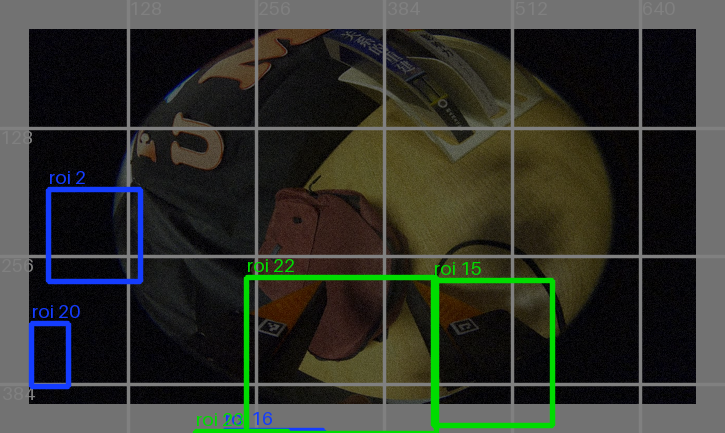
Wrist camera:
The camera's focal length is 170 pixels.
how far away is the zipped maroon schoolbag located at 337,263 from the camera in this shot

7.9 in.

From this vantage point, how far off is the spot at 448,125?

6.2 in.

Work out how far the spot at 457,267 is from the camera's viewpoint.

6.1 in.

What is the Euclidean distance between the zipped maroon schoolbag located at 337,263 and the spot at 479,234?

6.8 in.

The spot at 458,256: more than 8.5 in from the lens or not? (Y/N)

N.

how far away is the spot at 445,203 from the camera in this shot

7.7 in.

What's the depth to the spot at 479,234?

5.9 in.

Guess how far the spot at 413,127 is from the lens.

10.5 in.

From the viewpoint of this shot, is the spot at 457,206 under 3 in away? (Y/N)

N.

